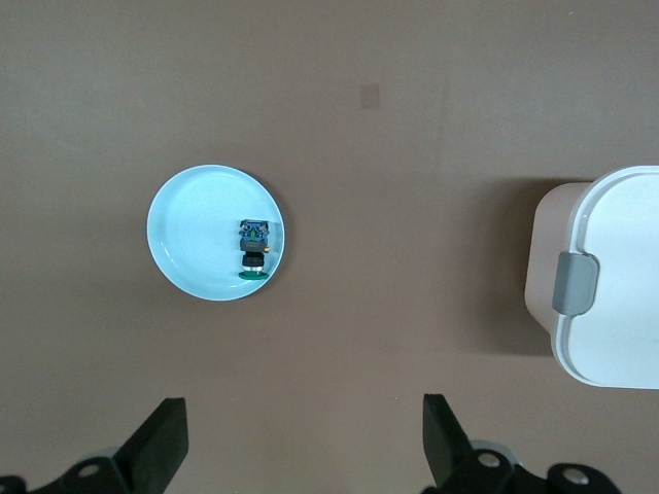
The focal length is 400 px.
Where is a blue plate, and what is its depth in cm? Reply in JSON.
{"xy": [198, 210], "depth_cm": 54.4}
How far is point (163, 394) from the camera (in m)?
0.61
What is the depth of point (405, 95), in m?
0.51
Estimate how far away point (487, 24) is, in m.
0.49
